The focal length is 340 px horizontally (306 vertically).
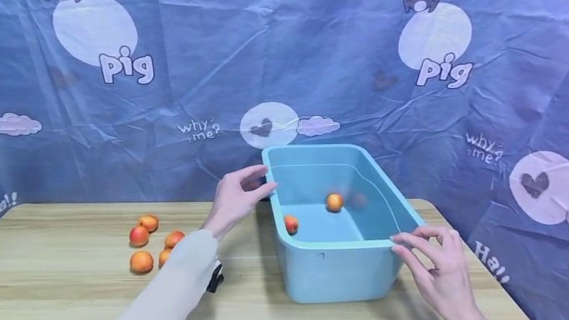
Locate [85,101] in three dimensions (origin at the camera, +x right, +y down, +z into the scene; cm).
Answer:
(-38.5, -12.4, 62.0)

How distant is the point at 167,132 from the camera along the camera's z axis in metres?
0.69

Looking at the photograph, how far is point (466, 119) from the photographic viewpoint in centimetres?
72.9

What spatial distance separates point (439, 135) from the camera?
0.77 metres

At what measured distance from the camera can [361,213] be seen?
2.766 feet

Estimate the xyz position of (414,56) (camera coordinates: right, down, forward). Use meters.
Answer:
(0.252, -0.224, 0.668)

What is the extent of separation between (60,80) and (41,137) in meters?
0.15

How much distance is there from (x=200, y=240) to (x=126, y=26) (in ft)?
1.36

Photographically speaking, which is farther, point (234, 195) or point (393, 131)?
point (393, 131)

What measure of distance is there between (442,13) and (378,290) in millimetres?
547

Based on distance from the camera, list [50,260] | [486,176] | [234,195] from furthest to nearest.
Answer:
1. [486,176]
2. [50,260]
3. [234,195]

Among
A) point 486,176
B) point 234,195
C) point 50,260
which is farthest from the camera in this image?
point 486,176

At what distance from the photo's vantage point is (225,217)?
20.12 inches

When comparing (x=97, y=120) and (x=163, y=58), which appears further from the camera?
(x=97, y=120)

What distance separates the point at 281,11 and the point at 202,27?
0.459 feet

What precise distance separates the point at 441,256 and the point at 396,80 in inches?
14.90

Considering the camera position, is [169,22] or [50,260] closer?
[169,22]

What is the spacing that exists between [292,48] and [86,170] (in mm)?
531

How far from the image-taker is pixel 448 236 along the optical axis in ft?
1.63

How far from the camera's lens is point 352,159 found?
757 mm

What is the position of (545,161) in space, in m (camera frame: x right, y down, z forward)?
(0.419, 0.000, 0.591)

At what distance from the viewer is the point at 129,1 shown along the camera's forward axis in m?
0.52

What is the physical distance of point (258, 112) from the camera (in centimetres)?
70.0
